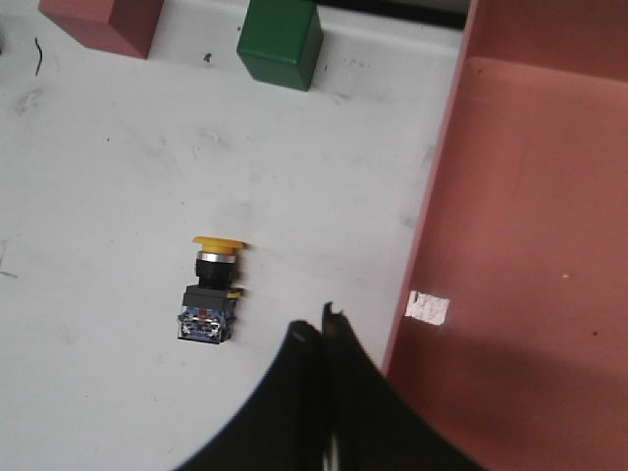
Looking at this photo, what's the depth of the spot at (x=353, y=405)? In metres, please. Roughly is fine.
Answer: 0.08
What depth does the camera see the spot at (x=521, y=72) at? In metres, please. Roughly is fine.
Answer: 0.36
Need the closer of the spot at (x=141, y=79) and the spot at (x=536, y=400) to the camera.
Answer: spot at (x=536, y=400)
